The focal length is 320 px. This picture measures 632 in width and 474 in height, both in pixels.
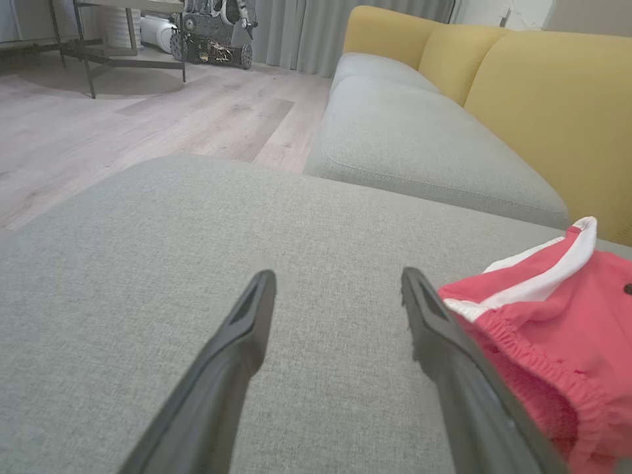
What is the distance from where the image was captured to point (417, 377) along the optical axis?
202 millimetres

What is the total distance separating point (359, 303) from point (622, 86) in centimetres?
80.0

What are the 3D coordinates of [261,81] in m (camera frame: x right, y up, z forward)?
(-0.438, 1.249, 2.666)

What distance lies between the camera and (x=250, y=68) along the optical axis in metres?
3.12

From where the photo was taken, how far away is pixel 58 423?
0.536 feet

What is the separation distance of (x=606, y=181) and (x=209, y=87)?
2.25 meters

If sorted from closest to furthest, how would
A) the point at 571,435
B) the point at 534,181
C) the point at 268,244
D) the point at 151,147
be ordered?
the point at 571,435 < the point at 268,244 < the point at 534,181 < the point at 151,147

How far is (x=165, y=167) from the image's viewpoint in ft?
1.39

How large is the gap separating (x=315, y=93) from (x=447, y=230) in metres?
2.56

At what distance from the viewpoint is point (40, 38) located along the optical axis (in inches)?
75.95

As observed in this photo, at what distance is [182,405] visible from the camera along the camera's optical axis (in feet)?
0.20

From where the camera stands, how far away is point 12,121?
131.8 cm

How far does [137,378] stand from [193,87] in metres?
2.35

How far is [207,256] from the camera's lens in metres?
0.27

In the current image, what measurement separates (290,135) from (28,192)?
111.2cm

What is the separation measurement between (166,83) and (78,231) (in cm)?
223.5

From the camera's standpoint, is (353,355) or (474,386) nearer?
(474,386)

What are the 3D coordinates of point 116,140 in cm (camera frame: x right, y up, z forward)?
(-78.3, 38.0, 131.7)

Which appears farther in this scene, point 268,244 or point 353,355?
point 268,244

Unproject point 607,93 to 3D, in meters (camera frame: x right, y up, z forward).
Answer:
(0.638, 0.317, 0.654)

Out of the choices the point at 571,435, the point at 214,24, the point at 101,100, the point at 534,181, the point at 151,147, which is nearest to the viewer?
the point at 571,435

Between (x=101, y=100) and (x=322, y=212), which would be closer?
(x=322, y=212)

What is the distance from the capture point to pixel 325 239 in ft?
1.02
